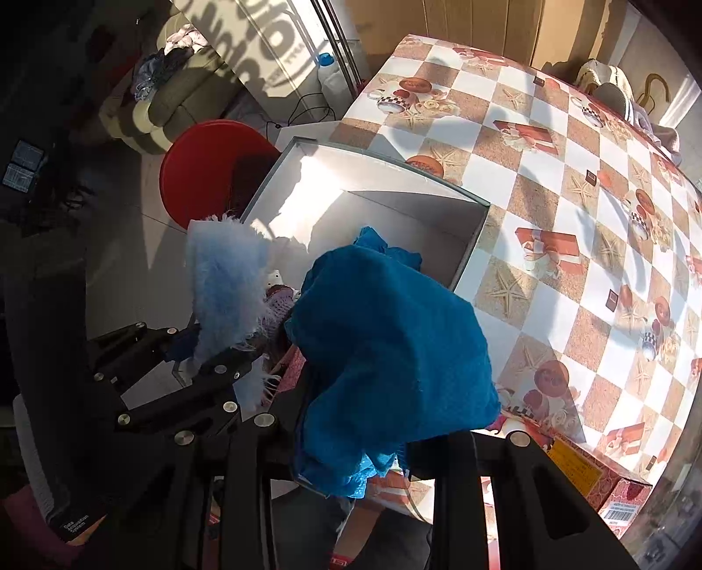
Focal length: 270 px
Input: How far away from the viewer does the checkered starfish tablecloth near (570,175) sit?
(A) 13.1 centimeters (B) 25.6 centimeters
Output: B
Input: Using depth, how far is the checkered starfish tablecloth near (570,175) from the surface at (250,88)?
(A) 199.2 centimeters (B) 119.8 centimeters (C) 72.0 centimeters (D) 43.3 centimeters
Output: B
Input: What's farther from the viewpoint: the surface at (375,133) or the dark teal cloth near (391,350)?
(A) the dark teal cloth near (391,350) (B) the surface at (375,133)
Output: B
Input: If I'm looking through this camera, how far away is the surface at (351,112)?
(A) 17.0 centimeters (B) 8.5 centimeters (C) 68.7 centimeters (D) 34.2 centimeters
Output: D
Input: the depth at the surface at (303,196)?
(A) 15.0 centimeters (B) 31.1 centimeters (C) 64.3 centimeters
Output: B
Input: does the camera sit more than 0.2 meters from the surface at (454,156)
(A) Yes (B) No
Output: A
